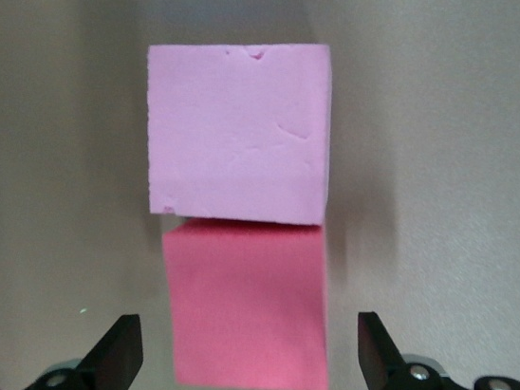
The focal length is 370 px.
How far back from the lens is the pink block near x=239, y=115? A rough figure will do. Approximately 5 in.
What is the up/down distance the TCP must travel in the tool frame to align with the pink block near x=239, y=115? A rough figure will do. Looks like 3 in up.
